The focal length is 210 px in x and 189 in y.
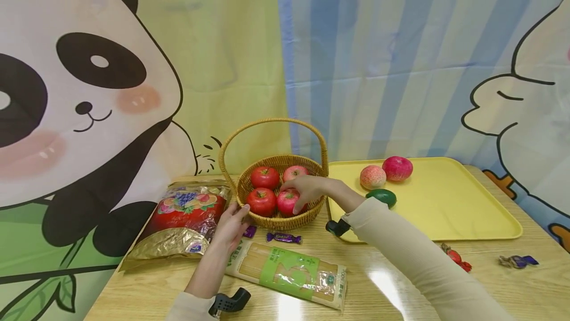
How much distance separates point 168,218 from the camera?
20.98 inches

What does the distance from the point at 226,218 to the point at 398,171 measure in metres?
0.47

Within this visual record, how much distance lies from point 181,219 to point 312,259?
33.9 cm

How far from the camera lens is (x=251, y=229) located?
21.09 inches

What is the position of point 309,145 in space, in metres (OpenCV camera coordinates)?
(0.069, -0.051, 0.636)

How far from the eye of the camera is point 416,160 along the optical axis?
2.215ft

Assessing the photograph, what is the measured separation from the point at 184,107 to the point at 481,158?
89.7 cm

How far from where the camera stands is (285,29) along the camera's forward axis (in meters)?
0.42

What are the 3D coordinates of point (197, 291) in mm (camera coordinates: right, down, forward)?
(-150, 242, 348)

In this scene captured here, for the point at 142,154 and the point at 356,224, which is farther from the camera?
the point at 142,154

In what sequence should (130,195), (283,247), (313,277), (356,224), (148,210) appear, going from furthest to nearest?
(148,210)
(130,195)
(283,247)
(313,277)
(356,224)

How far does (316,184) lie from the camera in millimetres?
425

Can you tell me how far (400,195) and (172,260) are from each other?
0.61 metres

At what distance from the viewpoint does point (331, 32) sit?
0.43 metres

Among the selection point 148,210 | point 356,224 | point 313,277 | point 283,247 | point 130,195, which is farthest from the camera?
point 148,210

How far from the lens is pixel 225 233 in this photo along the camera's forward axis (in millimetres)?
419

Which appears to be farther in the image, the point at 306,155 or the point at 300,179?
the point at 306,155

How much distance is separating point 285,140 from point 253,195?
197mm

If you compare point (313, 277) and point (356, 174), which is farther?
point (356, 174)

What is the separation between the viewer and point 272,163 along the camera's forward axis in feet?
2.17

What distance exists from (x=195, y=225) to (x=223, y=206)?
8.4 centimetres

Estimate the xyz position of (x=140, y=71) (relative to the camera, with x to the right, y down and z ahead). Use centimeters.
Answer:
(-34.3, -23.3, 48.9)

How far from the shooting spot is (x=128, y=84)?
1.598 feet
